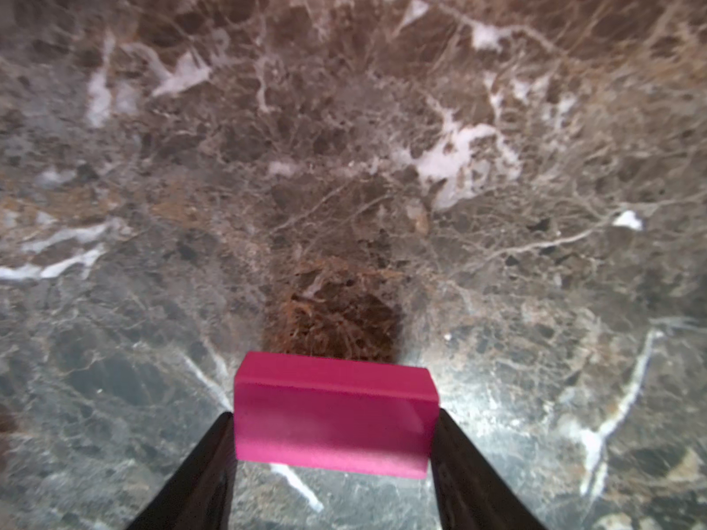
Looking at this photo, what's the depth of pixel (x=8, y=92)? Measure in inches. 3.5 inches
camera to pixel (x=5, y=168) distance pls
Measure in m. 0.093 metres
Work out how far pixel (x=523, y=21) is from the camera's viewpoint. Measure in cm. 9.3 centimetres
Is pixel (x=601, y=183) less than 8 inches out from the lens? Yes
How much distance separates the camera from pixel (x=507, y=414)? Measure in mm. 122 millimetres
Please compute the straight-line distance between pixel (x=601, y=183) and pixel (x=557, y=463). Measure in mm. 103 millimetres
